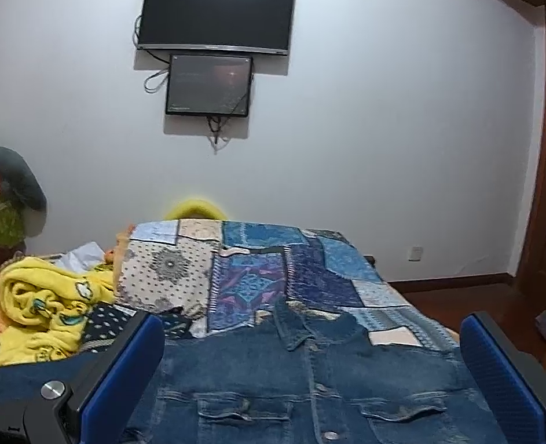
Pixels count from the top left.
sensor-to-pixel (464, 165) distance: 192 centimetres.
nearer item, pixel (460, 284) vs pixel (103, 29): Pixel (103, 29).
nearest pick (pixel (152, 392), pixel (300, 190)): Pixel (152, 392).
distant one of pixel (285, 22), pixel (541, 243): Pixel (541, 243).
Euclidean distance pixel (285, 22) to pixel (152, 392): 160 centimetres.
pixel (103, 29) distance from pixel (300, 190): 134 centimetres.
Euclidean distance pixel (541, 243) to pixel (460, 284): 64 centimetres.
